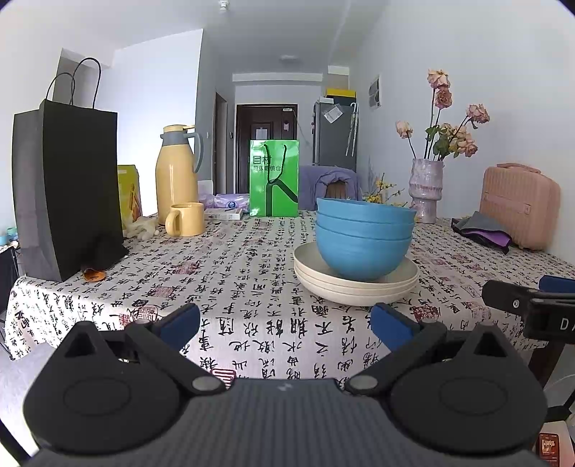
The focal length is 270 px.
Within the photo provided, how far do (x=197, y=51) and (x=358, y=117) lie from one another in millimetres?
2231

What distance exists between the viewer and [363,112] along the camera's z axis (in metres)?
2.96

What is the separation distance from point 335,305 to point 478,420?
0.32 meters

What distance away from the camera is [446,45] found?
1.03 metres

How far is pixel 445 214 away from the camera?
1.31m

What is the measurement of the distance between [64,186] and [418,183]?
1.05 metres

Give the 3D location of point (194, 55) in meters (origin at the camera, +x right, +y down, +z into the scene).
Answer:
(-1.128, -2.249, 2.575)

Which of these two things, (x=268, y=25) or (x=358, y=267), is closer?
(x=358, y=267)

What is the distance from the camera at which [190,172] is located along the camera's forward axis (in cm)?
77.5

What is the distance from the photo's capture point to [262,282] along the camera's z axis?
0.42m

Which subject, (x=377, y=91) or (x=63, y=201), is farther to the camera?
(x=377, y=91)

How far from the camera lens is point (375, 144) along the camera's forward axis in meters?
2.59

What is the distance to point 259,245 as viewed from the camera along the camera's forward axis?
60.7cm

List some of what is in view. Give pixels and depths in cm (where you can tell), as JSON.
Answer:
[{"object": "black paper bag", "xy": [67, 194], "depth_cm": 36.9}, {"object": "pink case", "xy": [519, 207]}, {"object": "green bag", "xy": [274, 177], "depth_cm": 92.0}, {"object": "calligraphy-print cloth", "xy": [234, 272], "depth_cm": 45.4}, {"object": "yellow thermos", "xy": [177, 183], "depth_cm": 75.5}]

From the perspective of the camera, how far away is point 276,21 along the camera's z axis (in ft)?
7.96

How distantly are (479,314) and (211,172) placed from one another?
3.92 m

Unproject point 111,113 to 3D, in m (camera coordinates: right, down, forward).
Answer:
(-0.414, -0.298, 0.487)

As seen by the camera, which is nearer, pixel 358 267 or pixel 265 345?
pixel 265 345
